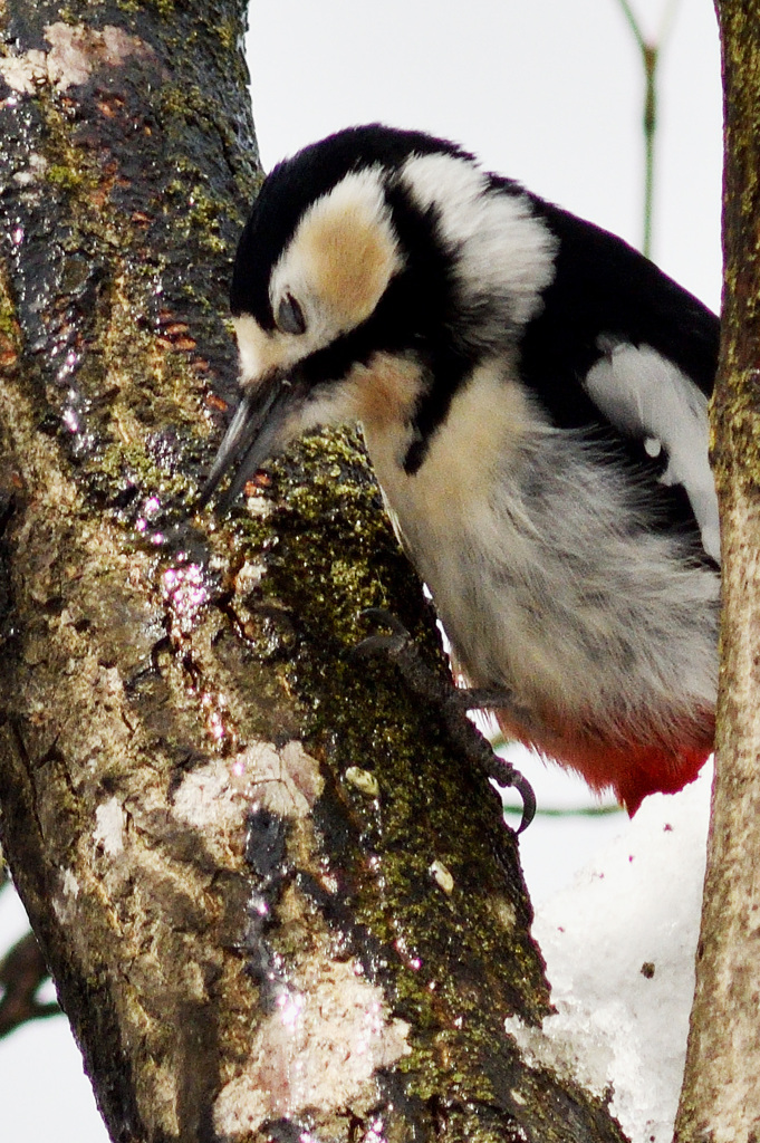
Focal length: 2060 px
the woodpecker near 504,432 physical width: 8.3 cm
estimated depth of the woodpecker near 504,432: 31.2 cm
